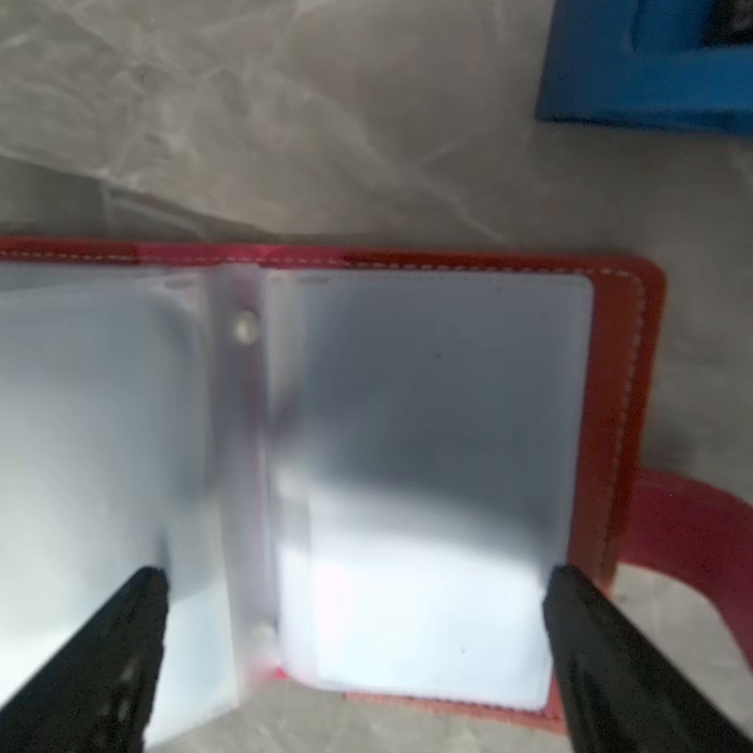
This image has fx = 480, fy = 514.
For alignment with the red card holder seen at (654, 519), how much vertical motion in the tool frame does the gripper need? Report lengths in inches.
0.5 in up.
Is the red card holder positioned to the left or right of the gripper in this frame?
Right.
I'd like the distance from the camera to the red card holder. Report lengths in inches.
Around 3.8 in.
